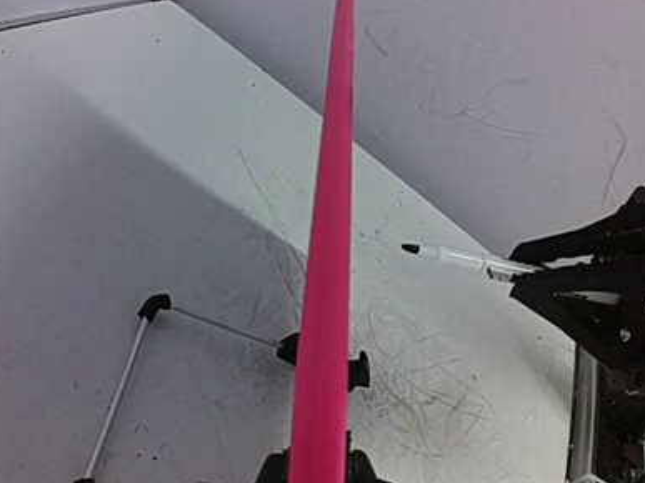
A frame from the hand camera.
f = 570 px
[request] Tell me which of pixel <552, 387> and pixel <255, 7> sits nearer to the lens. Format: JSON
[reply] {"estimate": "pixel <552, 387>"}
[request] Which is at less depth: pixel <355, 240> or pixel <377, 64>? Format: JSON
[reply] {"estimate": "pixel <355, 240>"}
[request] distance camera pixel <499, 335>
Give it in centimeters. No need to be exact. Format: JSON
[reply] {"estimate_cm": 58}
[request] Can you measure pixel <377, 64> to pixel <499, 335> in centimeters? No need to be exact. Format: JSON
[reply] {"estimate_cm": 36}
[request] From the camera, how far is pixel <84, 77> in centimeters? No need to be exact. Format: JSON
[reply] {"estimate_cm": 51}
